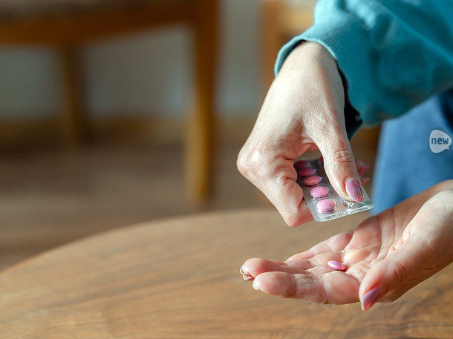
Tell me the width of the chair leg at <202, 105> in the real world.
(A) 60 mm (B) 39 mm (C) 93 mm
B

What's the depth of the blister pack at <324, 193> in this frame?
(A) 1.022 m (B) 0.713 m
B

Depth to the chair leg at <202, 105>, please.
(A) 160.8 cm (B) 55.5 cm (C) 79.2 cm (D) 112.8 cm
A

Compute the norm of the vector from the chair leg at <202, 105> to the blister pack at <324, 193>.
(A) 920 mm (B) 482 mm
A

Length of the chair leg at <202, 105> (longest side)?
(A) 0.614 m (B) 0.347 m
B

